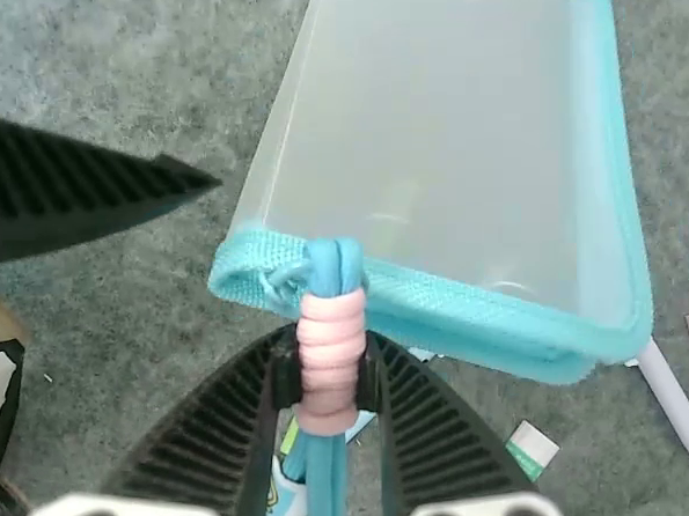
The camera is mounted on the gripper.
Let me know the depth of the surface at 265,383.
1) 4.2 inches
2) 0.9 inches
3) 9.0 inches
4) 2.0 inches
1) 4.2 inches
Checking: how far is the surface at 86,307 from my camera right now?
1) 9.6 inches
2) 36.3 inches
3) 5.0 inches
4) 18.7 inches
1) 9.6 inches
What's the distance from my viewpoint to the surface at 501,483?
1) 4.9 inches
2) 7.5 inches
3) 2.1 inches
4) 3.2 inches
4) 3.2 inches
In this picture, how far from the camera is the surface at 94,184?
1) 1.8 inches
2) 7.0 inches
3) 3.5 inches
3) 3.5 inches
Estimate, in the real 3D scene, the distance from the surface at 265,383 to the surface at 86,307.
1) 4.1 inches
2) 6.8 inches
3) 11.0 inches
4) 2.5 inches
2) 6.8 inches
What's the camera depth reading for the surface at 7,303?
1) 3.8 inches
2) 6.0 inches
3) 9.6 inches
3) 9.6 inches
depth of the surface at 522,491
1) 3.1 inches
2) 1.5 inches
1) 3.1 inches
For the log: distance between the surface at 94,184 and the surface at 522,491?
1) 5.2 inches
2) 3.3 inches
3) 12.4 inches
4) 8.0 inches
2) 3.3 inches
